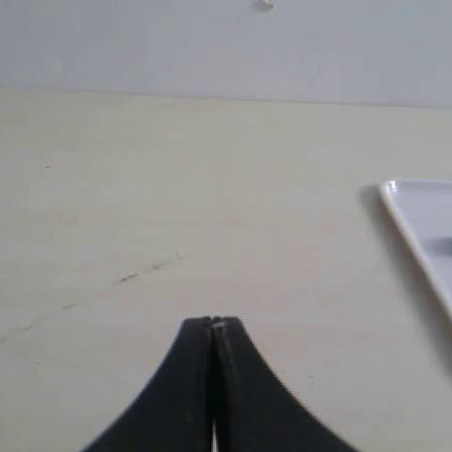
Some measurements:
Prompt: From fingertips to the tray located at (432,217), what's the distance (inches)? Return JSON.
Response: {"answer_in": 16.6}

